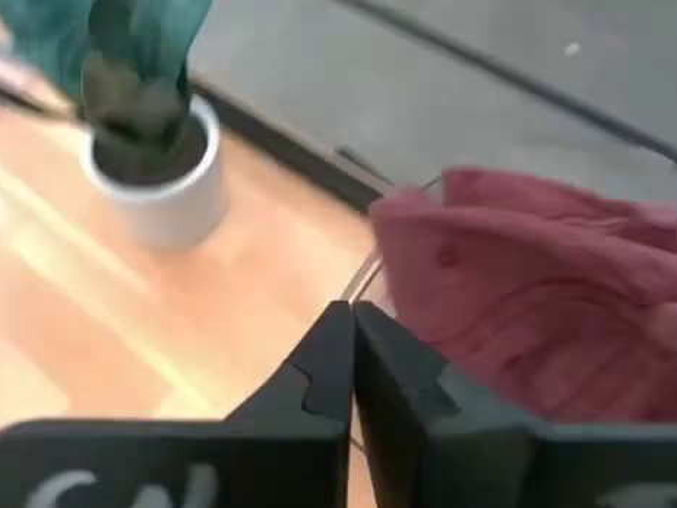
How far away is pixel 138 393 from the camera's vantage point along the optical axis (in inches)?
12.17

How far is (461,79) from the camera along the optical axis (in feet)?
4.683

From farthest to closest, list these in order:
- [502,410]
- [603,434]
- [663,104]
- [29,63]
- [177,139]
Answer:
[663,104] > [177,139] > [29,63] > [502,410] > [603,434]

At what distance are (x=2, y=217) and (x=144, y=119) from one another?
187 mm

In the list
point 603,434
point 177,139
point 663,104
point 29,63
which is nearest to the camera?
point 603,434

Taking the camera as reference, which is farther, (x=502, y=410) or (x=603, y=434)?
(x=502, y=410)

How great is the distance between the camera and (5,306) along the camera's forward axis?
1.060 feet

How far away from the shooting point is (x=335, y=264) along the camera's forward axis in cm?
36.8

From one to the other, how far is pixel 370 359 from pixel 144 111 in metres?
0.227

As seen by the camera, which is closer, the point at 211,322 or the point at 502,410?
the point at 502,410

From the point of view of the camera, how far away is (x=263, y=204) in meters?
0.385

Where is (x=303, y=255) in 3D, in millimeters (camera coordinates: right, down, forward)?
(-28, 1, 369)

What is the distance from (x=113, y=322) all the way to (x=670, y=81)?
178.3 cm

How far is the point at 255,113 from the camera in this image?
0.405 metres

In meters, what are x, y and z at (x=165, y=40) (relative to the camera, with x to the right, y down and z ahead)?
(-0.088, -0.109, 0.234)

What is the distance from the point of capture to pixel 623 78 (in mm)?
1520

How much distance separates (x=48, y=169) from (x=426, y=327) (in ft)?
1.110

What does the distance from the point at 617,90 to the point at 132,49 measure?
5.340ft

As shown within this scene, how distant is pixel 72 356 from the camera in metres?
0.314

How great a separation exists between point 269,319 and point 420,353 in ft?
0.890

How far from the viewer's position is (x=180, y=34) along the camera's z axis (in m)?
0.236

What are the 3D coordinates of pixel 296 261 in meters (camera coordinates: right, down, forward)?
(-0.033, 0.006, 0.365)

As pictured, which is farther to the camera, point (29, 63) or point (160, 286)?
point (160, 286)
